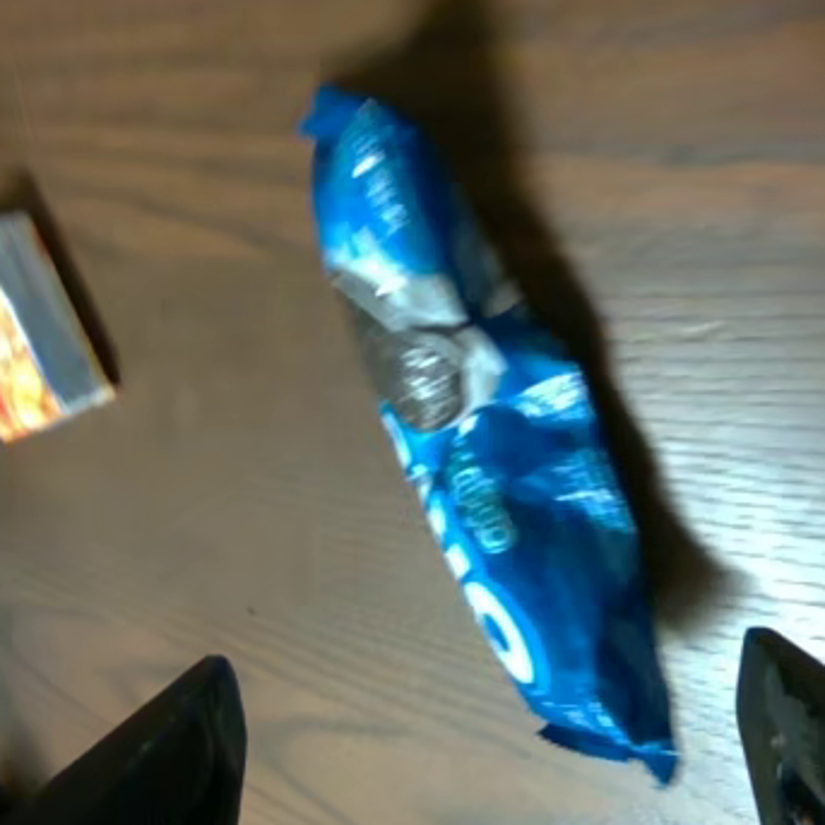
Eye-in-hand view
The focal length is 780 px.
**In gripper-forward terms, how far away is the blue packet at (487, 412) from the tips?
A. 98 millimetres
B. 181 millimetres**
A

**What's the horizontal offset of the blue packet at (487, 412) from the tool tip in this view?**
Right 4 millimetres.

